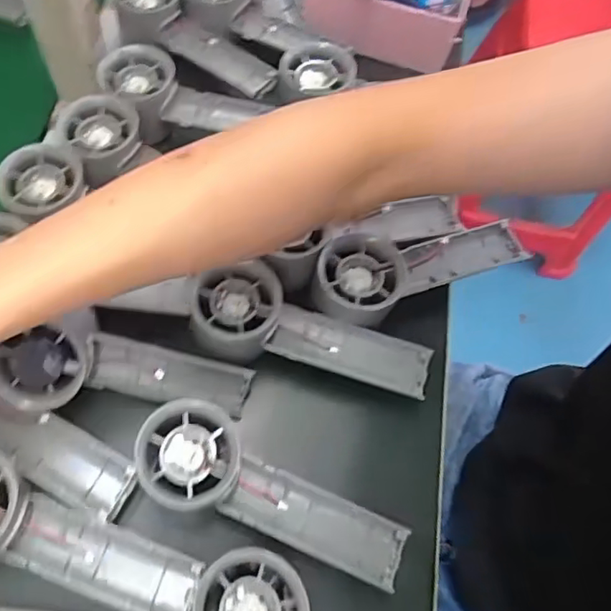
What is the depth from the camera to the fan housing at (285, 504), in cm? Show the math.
Edge pixels: (137, 435), (408, 539)
True size across the view ~ 16.2 cm
Size in the image = sqrt((408 - 137)**2 + (539 - 435)**2) = 290 px
Focal length ~ 570 px
Depth = focal length * true size / size in the image = 570 * 16.2 / 290 = 31.8 cm
